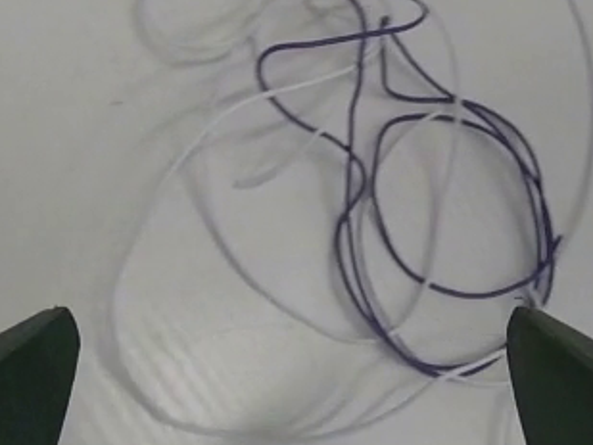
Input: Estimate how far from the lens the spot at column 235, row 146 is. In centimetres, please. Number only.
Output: 25.7
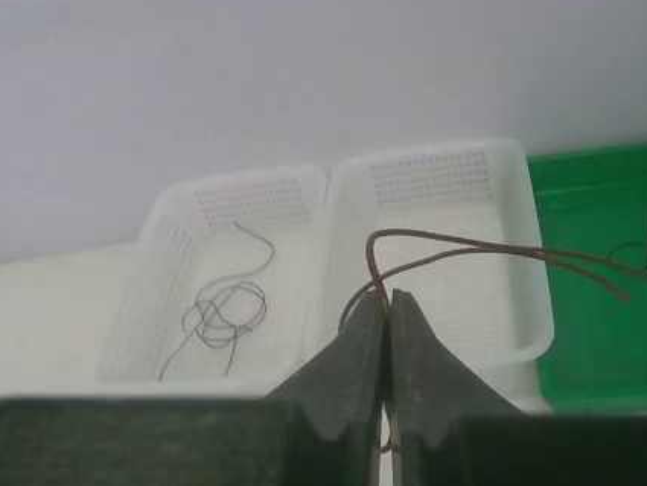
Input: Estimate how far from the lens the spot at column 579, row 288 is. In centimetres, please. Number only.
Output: 73.9
